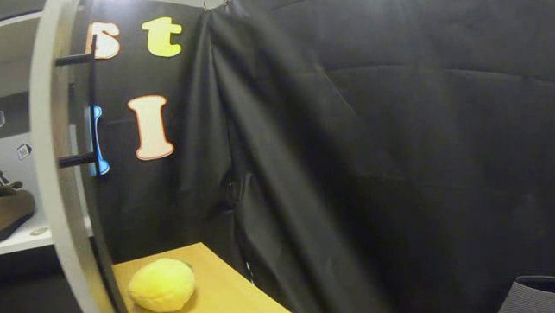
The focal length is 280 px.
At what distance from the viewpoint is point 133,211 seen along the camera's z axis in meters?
0.966

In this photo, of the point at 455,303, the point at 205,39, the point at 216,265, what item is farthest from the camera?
the point at 205,39

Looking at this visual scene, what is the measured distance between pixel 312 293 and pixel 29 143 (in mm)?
1092

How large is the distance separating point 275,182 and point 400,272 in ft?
1.861

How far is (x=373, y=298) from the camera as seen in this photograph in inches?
28.95

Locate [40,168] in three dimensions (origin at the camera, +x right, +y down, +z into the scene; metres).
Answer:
(-0.156, -0.002, 0.133)

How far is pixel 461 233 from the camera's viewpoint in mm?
585

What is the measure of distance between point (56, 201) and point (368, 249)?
0.818 metres

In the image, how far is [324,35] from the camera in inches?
34.48

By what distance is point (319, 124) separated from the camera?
890mm

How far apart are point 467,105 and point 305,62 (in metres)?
0.557

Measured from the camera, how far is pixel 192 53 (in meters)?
1.287

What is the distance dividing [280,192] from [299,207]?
0.328 feet

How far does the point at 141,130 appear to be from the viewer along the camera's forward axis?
3.354ft

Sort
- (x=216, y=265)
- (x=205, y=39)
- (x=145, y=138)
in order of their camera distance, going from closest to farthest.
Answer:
1. (x=216, y=265)
2. (x=145, y=138)
3. (x=205, y=39)

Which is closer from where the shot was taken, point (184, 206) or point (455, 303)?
point (455, 303)

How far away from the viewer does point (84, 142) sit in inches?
13.29

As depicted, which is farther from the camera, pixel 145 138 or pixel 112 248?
pixel 145 138

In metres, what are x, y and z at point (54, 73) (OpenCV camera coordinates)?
(-0.163, -0.085, 0.151)

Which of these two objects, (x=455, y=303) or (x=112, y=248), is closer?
(x=455, y=303)

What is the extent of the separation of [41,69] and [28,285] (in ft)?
2.132

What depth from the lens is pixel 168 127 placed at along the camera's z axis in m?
1.146

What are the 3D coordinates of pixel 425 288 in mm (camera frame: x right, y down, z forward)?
(445, 396, 626)
